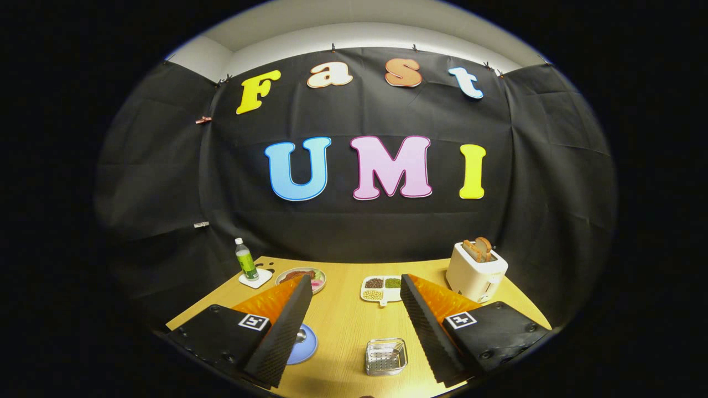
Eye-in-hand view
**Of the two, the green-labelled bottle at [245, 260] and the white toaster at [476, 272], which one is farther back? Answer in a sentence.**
It's the green-labelled bottle.

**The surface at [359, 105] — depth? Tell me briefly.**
Estimated at 72.1 cm.

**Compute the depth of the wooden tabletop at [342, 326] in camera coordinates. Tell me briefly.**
39.1 cm or so.

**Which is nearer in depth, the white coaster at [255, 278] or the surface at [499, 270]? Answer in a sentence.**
That would be the surface at [499, 270].

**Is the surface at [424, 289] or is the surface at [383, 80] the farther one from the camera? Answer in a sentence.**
The surface at [383, 80] is the more distant one.

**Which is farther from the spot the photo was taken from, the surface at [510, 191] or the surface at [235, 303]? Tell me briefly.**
Probably the surface at [510, 191].

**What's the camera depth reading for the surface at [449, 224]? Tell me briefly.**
About 79.0 cm from the camera.

